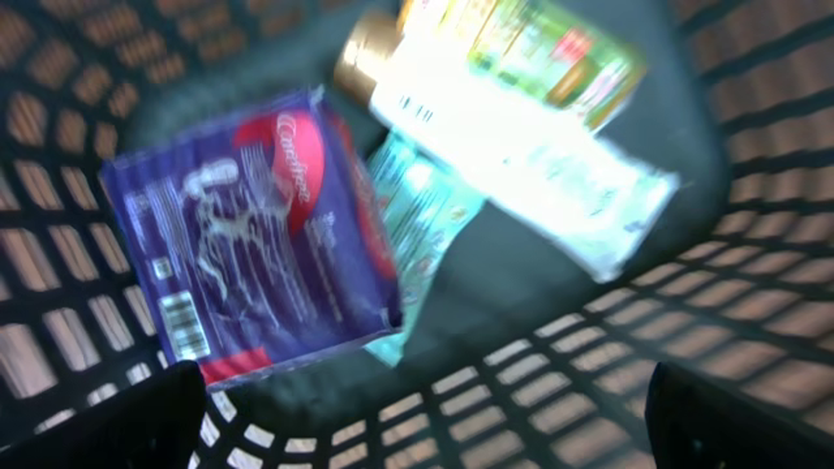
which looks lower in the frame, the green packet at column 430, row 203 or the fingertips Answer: In the frame, the fingertips appear lower than the green packet at column 430, row 203.
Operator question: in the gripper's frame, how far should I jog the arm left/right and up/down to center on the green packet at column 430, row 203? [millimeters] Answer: To line the gripper up with the green packet at column 430, row 203 in its own frame, it should move 7 millimeters right and 24 millimeters down.
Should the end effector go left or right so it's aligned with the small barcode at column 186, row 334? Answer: Left for the small barcode at column 186, row 334.
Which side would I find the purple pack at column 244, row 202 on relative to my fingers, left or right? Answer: Left, no doubt.
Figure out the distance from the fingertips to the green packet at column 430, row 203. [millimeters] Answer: 170 millimeters away.
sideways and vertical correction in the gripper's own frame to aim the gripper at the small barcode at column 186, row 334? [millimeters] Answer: Move the gripper 112 millimeters left and 61 millimeters down.
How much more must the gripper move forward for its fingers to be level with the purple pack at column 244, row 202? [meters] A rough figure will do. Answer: 0.12 meters forward.
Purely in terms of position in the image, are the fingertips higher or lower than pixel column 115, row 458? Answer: The fingertips are higher in the image.
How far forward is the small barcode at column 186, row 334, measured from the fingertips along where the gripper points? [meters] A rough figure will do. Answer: It's 0.09 meters.
